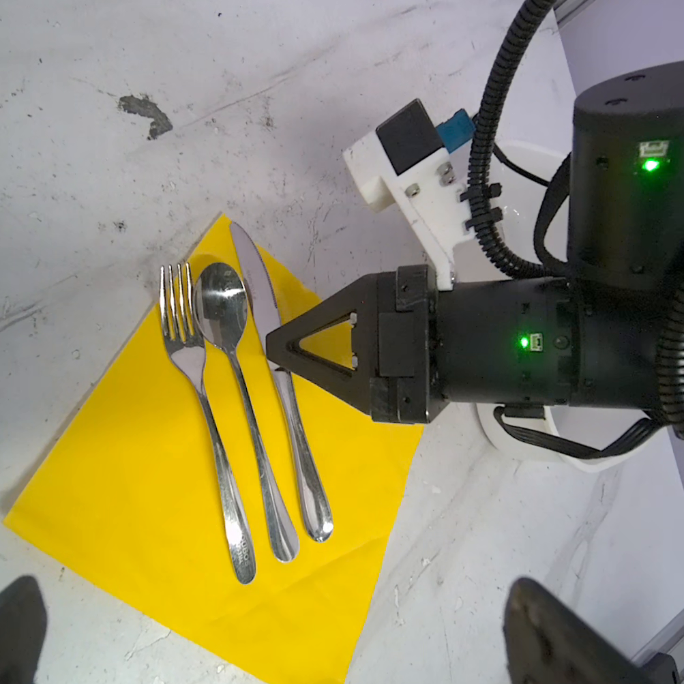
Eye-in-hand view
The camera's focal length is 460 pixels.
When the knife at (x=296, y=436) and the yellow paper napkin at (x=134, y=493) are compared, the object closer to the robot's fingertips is the yellow paper napkin.
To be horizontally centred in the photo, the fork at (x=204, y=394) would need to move right.
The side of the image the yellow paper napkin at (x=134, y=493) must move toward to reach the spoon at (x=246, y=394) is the right.
